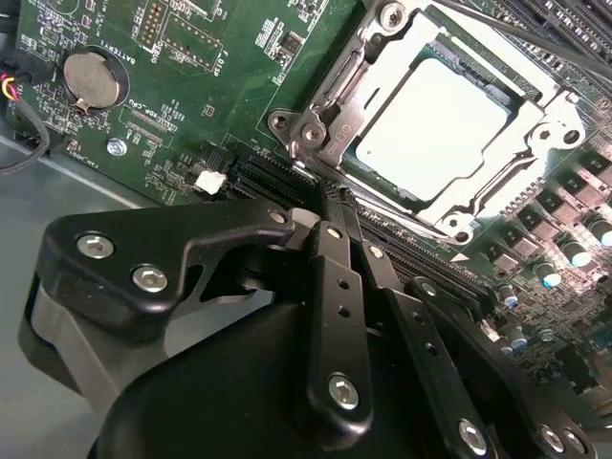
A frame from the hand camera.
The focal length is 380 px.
What is the Euclidean distance between the round coin battery at (94, 78) and the motherboard at (192, 76)? Say it as you would aloud.
Answer:
Four centimetres
Tell me if the motherboard at (192, 76) is farther away than the point at (517, 14).
Answer:
Yes
Estimate how far from the lens the point at (186, 283) is. Say it as you would aloud.
Answer:
Nine centimetres
What is the distance between the camera and the round coin battery at (94, 78)? Say it as you would aloud.
Answer:
Fourteen centimetres
What is the Euclidean distance between the cpu cover at (536, 134) and the point at (186, 283)? Say it as you would aloud.
Answer:
Thirteen centimetres
Check whether the distance from the camera to the cpu cover at (536, 134) exceeds 6 centimetres.
Answer:
Yes
